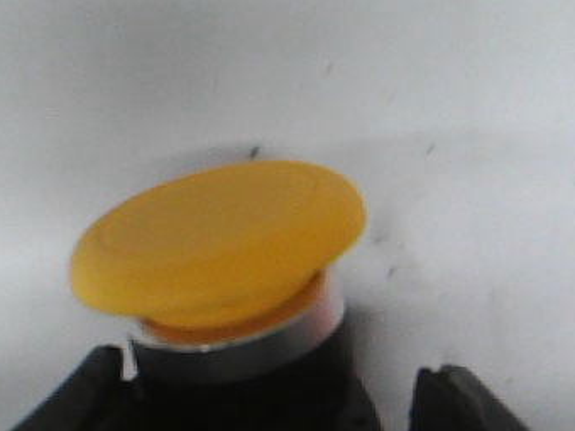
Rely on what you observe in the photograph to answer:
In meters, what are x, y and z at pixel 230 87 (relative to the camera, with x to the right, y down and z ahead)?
(-0.010, -0.022, 0.140)

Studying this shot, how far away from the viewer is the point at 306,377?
0.348 ft

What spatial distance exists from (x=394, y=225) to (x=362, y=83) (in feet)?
0.085

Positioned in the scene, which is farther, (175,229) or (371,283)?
(371,283)

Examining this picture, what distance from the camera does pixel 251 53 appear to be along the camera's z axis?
5.49 inches

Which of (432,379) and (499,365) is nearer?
(432,379)

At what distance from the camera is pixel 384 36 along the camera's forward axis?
143 mm

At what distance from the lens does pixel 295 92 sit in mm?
142

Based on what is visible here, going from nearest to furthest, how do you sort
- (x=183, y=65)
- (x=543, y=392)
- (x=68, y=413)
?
(x=68, y=413)
(x=183, y=65)
(x=543, y=392)

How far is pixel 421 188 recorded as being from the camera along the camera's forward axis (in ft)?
0.486

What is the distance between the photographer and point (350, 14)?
141mm

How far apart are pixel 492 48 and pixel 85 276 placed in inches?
3.30

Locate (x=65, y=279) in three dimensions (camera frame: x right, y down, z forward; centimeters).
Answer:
(-3.7, 1.1, 13.9)

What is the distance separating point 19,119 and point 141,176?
0.070ft

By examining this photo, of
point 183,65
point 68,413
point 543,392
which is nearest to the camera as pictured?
point 68,413

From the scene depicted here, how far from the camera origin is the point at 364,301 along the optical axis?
0.149 m

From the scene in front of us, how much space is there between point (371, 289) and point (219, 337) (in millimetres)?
53

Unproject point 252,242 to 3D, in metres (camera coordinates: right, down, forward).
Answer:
(-0.004, 0.003, 0.100)

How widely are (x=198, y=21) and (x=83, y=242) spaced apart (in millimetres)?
47

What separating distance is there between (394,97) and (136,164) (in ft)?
0.151

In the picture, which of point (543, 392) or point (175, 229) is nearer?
point (175, 229)

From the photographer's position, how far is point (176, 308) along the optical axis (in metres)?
0.099

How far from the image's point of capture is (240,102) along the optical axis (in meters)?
0.140
